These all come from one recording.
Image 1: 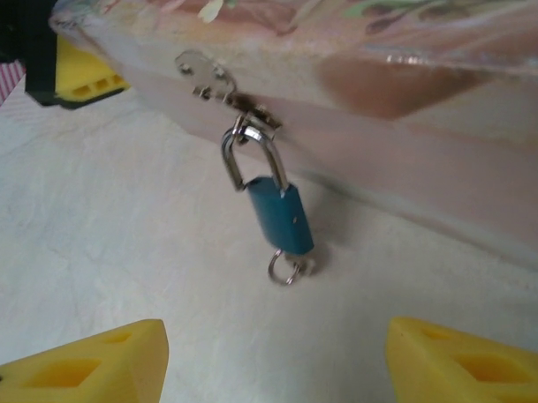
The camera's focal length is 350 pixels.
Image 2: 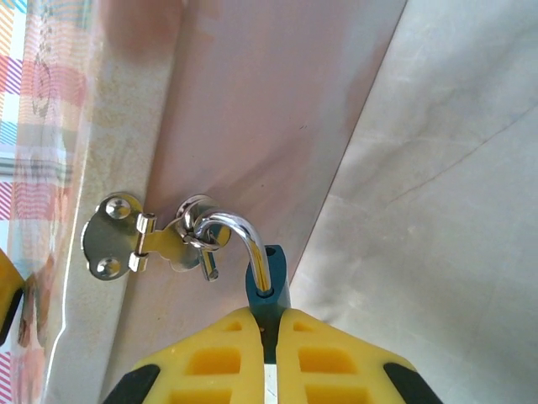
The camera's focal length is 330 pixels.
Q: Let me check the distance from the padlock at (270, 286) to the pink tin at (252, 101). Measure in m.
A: 0.05
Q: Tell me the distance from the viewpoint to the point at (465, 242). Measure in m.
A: 0.09
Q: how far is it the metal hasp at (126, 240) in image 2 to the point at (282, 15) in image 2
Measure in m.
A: 0.07
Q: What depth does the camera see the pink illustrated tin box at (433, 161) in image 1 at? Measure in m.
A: 0.08
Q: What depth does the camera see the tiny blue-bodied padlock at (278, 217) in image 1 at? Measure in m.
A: 0.12
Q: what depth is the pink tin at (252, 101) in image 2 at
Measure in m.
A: 0.09
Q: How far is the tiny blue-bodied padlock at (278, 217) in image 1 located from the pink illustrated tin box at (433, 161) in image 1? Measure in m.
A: 0.06
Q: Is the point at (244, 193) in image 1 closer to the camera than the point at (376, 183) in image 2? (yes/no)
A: no
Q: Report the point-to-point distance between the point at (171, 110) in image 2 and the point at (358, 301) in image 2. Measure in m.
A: 0.09
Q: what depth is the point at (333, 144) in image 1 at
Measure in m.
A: 0.10
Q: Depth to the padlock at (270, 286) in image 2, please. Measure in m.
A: 0.08
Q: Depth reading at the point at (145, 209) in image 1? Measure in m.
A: 0.21
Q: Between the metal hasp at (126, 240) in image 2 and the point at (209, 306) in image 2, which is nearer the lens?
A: metal hasp at (126, 240) in image 2
